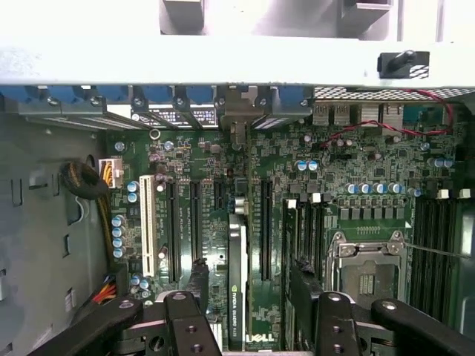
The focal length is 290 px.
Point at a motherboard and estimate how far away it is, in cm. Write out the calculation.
Position in the image: (283, 196)
Edges: (113, 239), (443, 218)
Size in pixels = sqrt((443 - 113)**2 + (239 - 218)**2) = 331 px
Physical size ~ 29.8 cm
Depth = focal length * physical size / size in pixels = 290 * 29.8 / 331 = 26.1 cm
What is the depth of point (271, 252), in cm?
26.4
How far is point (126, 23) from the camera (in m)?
0.259
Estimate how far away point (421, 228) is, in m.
0.267
